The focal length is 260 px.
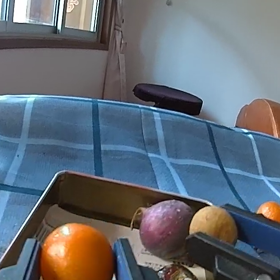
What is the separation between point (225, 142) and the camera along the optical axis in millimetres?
456

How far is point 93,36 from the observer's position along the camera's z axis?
2140 mm

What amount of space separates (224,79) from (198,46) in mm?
393

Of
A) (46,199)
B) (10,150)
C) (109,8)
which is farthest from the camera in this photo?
(109,8)

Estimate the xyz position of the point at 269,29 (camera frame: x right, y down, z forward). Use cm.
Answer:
(129.4, -107.4, 211.1)

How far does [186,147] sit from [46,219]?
264 millimetres

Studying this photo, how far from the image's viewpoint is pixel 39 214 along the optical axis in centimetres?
18.1

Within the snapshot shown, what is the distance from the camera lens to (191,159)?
39.4 cm

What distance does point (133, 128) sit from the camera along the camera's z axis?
406mm

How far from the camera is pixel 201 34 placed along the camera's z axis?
2331 millimetres

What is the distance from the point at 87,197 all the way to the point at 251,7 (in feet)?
8.463

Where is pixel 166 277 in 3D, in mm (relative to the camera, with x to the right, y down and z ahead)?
(23, 94, 164)

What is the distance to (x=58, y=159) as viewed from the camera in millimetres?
320

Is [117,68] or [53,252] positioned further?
[117,68]

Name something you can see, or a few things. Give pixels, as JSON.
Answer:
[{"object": "tray", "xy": [17, 243]}]

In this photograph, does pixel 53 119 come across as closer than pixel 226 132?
Yes

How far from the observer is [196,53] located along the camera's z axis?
2403mm

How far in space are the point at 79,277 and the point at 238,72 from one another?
255.9 cm
